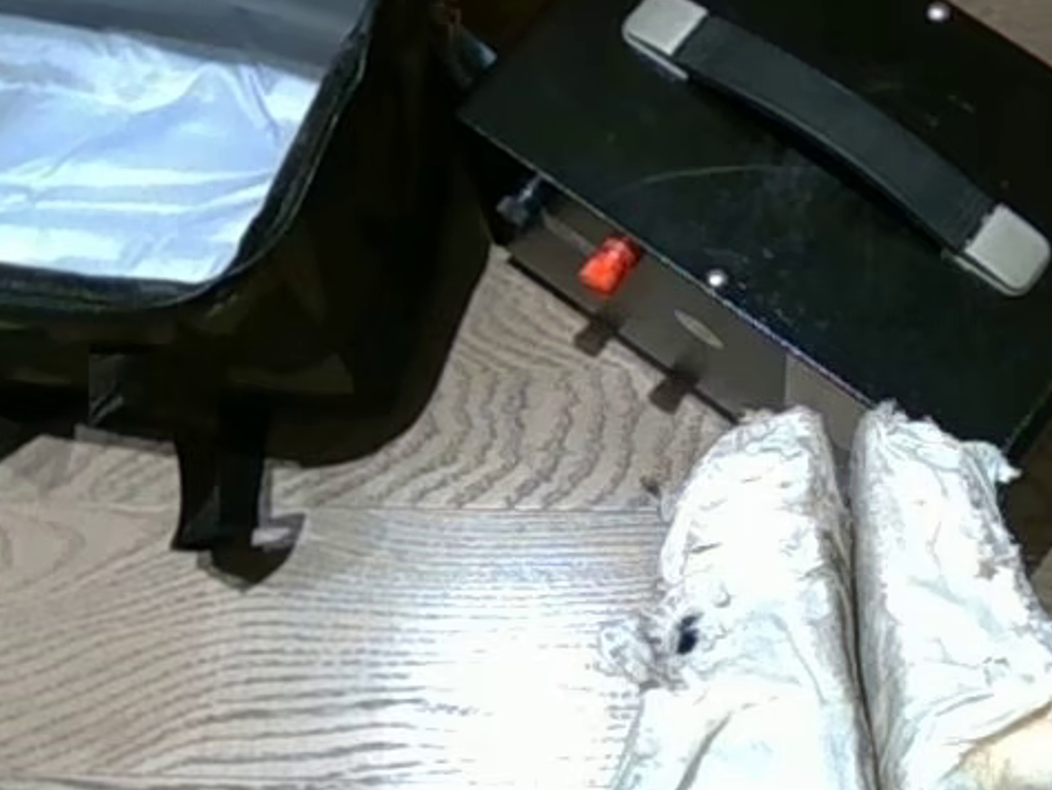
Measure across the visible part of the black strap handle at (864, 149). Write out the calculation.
True size ≈ 20.1 cm
Edges: (642, 2), (1043, 268)
Size in pixels = √((1043 − 642)² + (268 − 2)²) = 481 px
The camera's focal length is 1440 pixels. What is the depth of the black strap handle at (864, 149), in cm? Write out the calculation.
Depth = focal length × true size ÷ size in pixels = 1440 × 20.1 ÷ 481 = 60.2 cm
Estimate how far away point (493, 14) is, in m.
0.766
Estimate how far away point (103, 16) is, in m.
0.738
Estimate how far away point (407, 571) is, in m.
0.691
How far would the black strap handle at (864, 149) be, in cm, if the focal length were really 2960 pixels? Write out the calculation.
Depth = focal length × true size ÷ size in pixels = 2960 × 20.1 ÷ 481 = 123.7 cm
